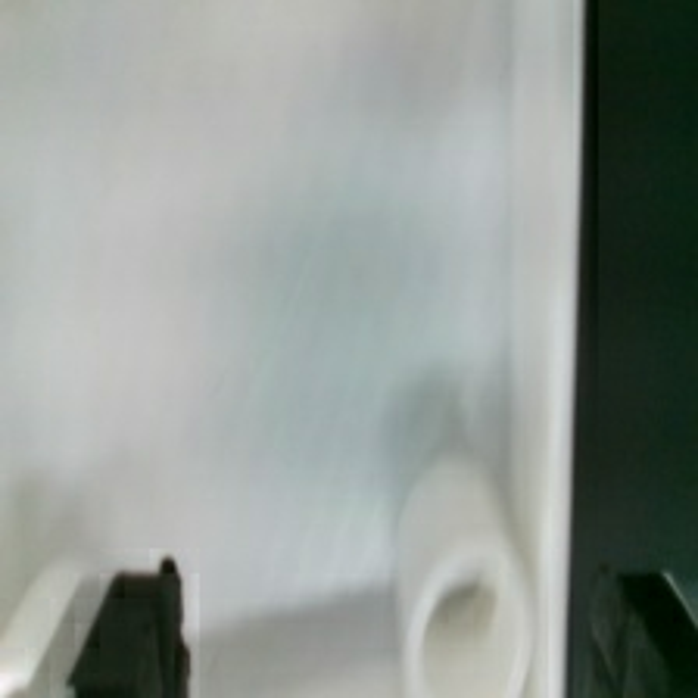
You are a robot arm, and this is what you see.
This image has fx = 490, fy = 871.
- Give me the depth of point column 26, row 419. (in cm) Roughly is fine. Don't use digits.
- fifteen centimetres
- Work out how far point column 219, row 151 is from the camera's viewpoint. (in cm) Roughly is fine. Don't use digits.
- fourteen centimetres
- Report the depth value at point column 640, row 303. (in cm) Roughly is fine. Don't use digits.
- fifteen centimetres
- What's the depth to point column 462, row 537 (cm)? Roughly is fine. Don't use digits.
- fifteen centimetres
